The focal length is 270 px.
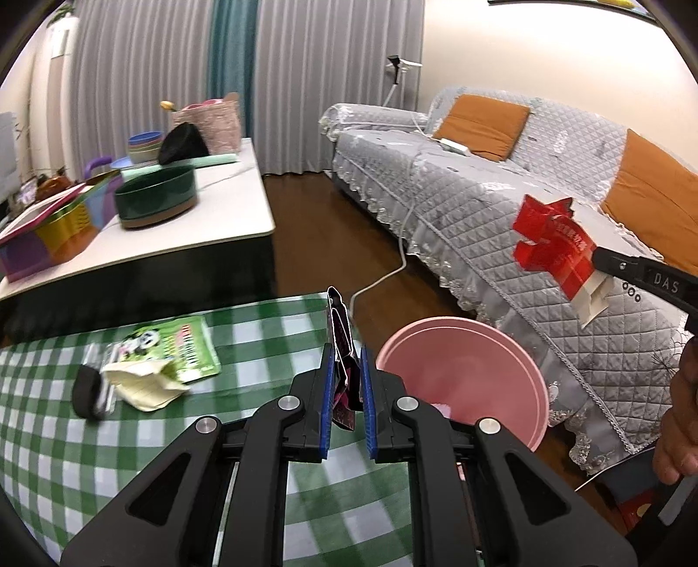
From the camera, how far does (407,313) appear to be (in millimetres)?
817

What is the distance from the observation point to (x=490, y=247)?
23.66 inches

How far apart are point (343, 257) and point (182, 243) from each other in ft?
2.693

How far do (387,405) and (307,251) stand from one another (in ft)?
3.405

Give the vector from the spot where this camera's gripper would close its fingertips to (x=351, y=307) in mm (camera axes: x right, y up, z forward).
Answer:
(8, -35, 688)

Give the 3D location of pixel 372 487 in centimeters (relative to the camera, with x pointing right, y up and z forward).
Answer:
(1.9, -16.3, 17.0)

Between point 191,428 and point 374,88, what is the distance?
240.2 cm

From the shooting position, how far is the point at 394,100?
1787 millimetres

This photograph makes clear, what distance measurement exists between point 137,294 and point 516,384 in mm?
544

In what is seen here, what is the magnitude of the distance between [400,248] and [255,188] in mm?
748

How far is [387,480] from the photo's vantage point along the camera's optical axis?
175 millimetres

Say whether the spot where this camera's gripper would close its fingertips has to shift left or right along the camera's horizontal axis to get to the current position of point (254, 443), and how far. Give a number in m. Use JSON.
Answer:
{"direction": "left", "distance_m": 0.025}

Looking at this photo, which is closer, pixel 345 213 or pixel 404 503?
pixel 404 503

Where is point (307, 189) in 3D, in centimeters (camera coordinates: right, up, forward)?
(-28.0, 63.7, 172.2)

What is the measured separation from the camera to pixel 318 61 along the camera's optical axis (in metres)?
1.505

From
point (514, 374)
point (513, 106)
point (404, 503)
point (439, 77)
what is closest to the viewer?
point (404, 503)

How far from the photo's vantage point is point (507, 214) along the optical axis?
536mm

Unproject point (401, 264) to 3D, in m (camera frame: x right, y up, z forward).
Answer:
(0.204, 0.078, 1.045)

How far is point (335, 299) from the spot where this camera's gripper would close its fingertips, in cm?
2.9

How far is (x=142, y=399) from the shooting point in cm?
18.8

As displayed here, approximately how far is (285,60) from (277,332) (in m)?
2.084

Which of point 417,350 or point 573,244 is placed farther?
point 417,350

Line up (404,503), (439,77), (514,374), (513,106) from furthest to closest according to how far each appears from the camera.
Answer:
1. (439,77)
2. (513,106)
3. (514,374)
4. (404,503)

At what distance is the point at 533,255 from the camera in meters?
0.179

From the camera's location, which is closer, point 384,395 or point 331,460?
point 384,395

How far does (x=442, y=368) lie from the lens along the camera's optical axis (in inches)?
16.81

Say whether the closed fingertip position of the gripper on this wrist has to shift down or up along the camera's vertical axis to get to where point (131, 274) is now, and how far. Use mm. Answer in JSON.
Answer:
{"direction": "up", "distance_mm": 46}
